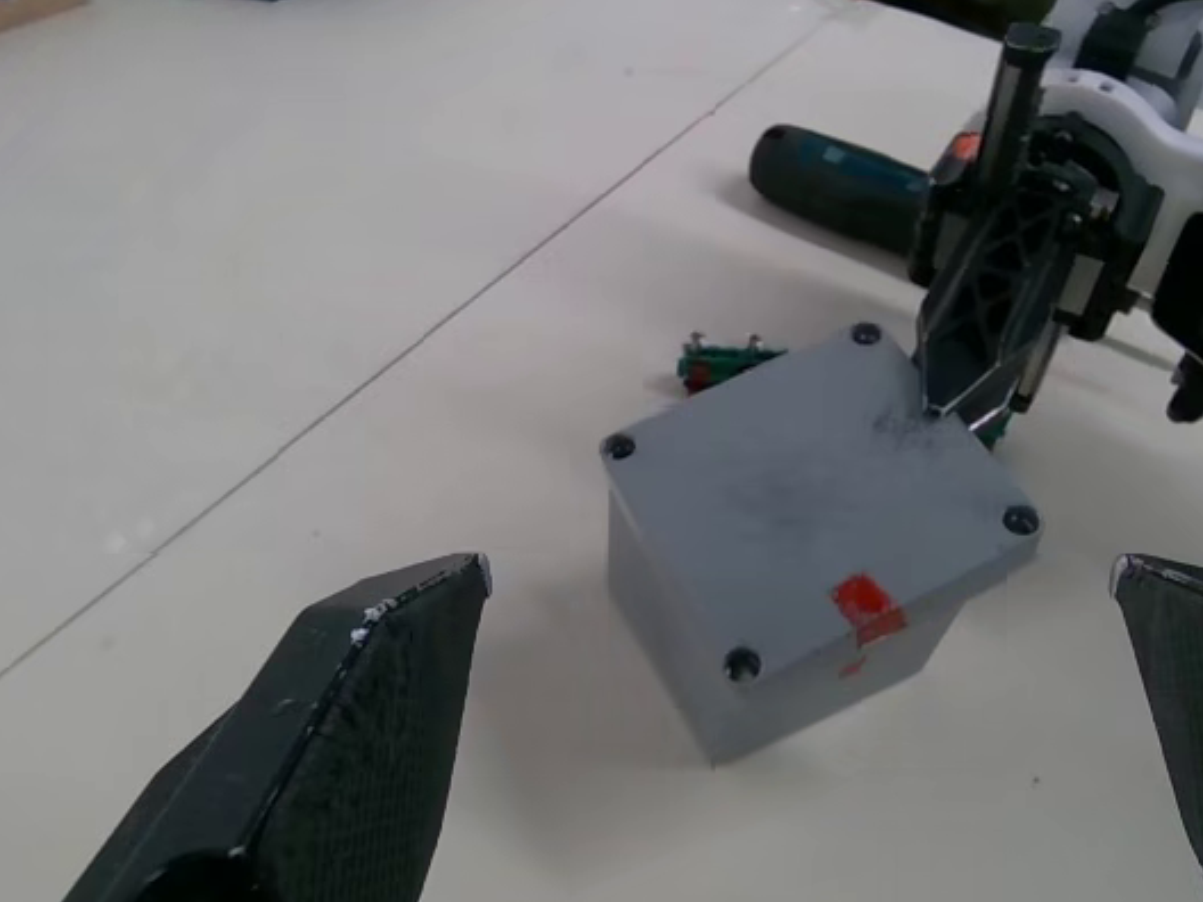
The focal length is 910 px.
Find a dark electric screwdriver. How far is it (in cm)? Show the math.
Position in the image: (841, 181)
Endpoints: (821, 225), (855, 143)
Apparent size = sqrt((855 - 821)^2 + (225 - 143)^2) = 89 px
Physical size: about 3.9 cm
Depth = focal length * physical size / apparent size = 910 * 3.9 / 89 = 39.9 cm
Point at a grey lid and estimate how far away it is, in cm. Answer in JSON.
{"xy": [812, 461], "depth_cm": 21.8}
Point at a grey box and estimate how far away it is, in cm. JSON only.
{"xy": [855, 657], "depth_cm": 20.5}
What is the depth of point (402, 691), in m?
0.07
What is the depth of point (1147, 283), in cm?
25.9
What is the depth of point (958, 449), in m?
0.22
